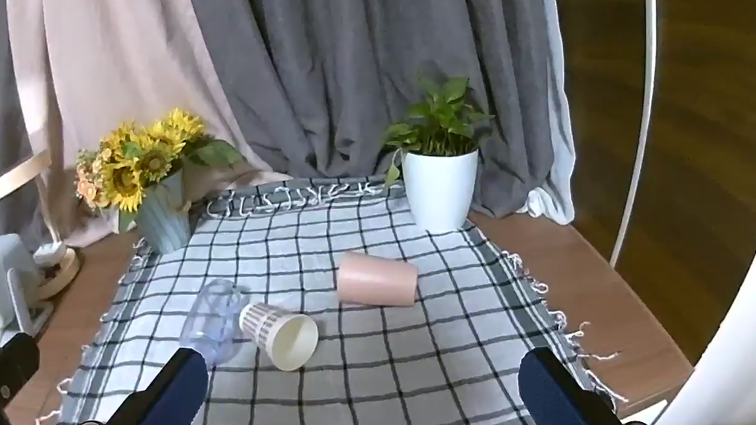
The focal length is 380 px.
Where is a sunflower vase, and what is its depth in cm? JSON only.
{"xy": [154, 189], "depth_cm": 62.2}
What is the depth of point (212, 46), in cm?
67.0
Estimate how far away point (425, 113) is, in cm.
58.7
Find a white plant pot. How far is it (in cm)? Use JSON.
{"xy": [439, 186], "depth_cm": 63.5}
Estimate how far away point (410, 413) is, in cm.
38.6
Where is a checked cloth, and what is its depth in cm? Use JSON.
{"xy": [357, 404], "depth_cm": 40.2}
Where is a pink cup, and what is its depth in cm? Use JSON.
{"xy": [375, 279], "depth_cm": 50.8}
